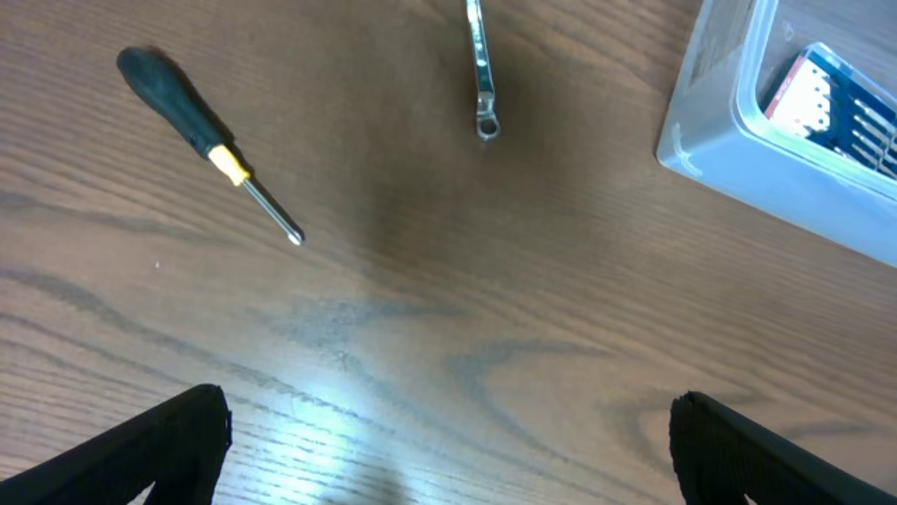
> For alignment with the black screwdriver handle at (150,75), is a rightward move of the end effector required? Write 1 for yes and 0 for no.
0
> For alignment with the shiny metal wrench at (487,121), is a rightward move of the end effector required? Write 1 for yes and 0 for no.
1
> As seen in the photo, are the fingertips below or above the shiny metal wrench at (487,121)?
below
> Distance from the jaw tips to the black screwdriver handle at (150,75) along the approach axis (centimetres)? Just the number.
20.8
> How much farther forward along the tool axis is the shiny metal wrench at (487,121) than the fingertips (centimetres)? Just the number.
23.4
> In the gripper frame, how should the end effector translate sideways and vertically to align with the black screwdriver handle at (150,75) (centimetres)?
17.3 left, then 5.0 up
